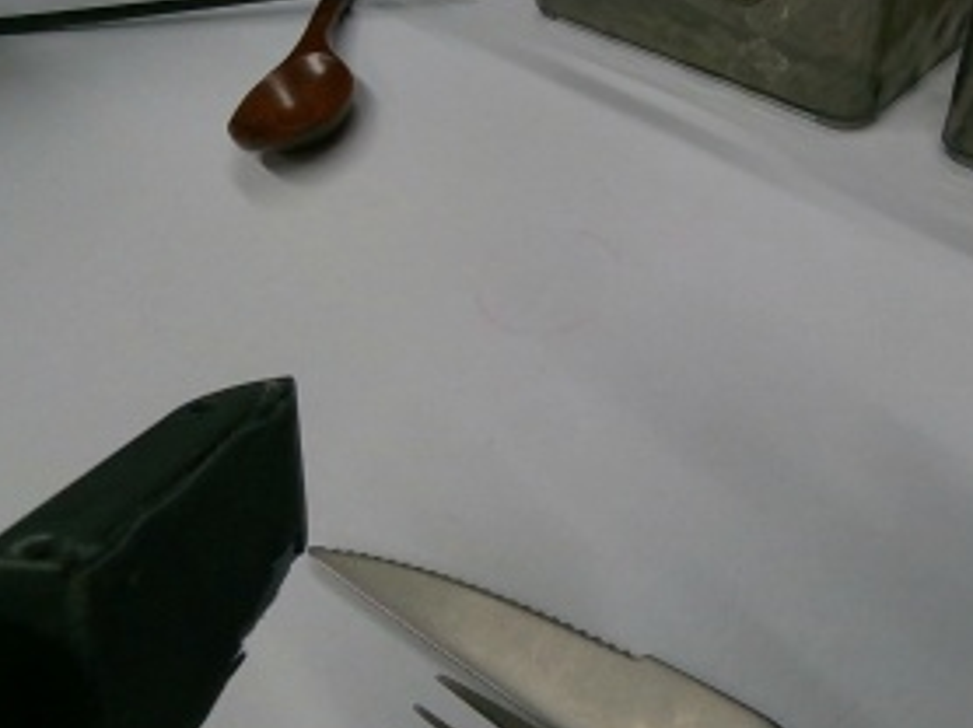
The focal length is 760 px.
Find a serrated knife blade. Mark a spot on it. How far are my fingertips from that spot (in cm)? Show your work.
Where the fingertips would meet: at (647, 390), depth ≈ 11.2 cm
Serrated knife blade: at (635, 708), depth ≈ 13.0 cm
Ahead = object depth - fingertip depth = 13.0 - 11.2 = 1.8 cm
Right of the fingertips ≈ -0.1 cm
Down from the fingertips ≈ 5.6 cm
Straight-line distance = √(ahead² + right² + down²) = √(1.8² + (-0.1)² + 5.6²) = 5.9 cm
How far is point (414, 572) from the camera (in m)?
0.151
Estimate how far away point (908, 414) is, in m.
0.161
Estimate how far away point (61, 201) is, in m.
0.261
